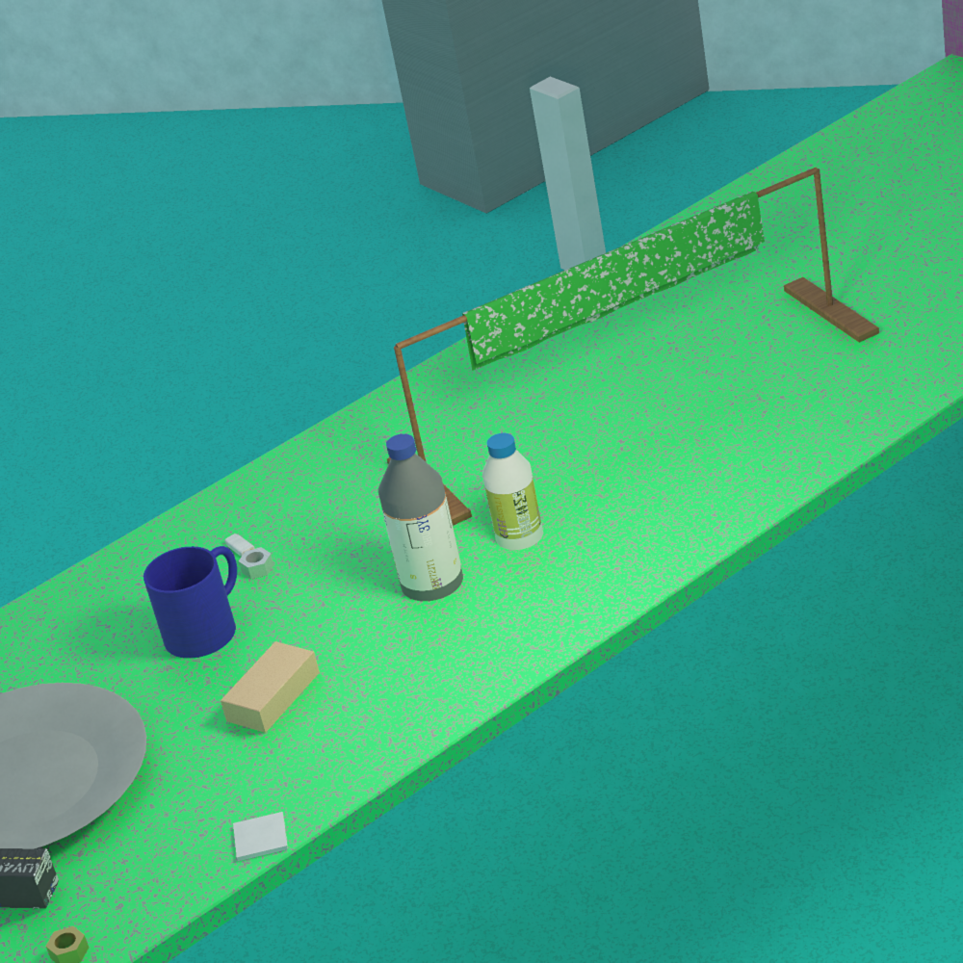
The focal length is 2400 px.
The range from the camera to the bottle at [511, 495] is 2.60 m.
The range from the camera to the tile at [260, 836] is 2.32 m.
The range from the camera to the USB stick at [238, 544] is 2.72 m.
